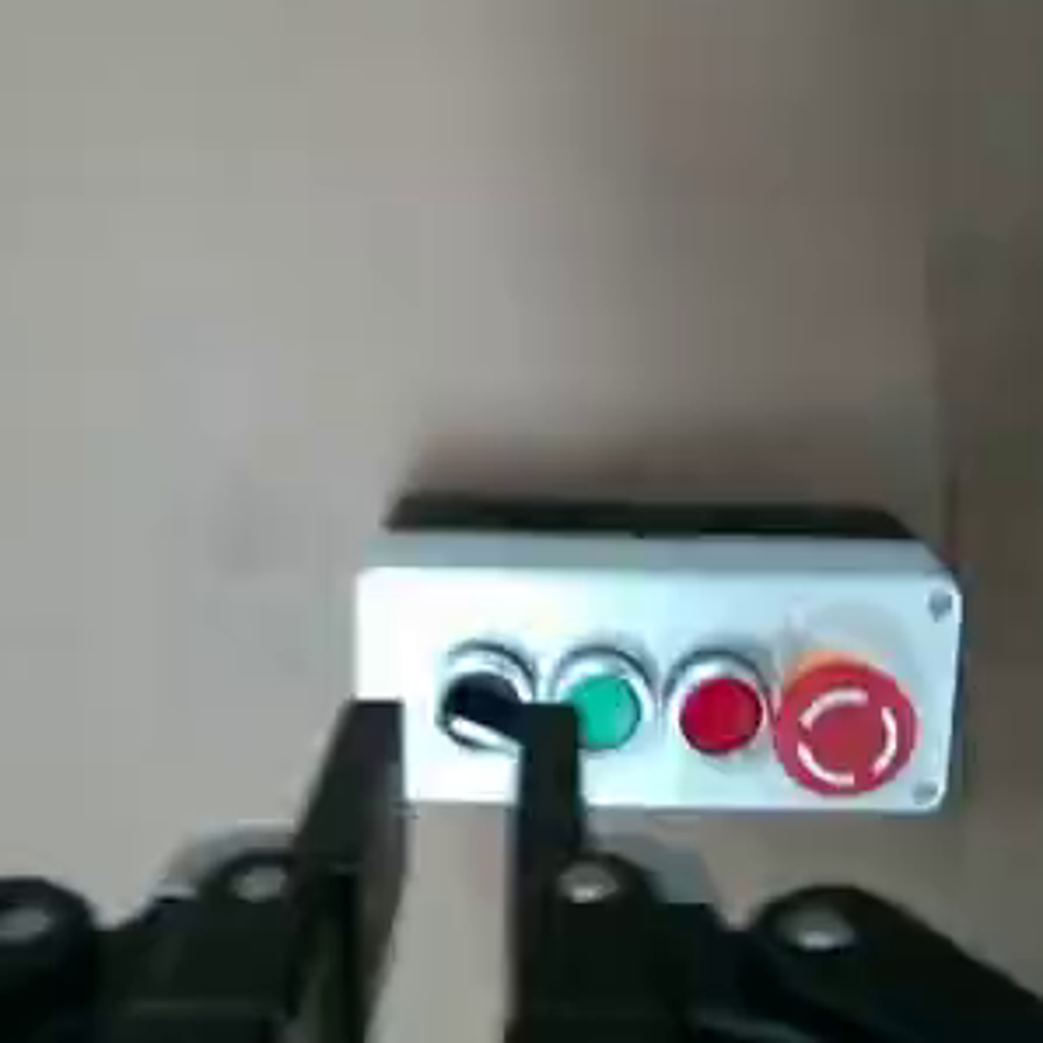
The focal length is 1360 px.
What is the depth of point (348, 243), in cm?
43.0
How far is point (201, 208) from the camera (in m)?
0.428
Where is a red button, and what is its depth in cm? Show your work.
Pixel: (848, 726)
Edge pixels: (778, 729), (915, 729)
Apparent span = 915 - 778 = 137 px
Physical span ~ 3.7 cm
Depth = focal length * physical span / apparent span = 1360 * 3.7 / 137 = 36.7 cm
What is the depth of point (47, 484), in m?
0.445
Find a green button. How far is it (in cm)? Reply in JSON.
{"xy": [607, 701], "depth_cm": 37.7}
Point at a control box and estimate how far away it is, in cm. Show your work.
Pixel: (747, 656)
Edge pixels: (357, 648), (958, 664)
Apparent span = sqrt((958 - 357)**2 + (664 - 648)**2) = 601 px
Physical span ~ 17.0 cm
Depth = focal length * physical span / apparent span = 1360 * 17.0 / 601 = 38.5 cm
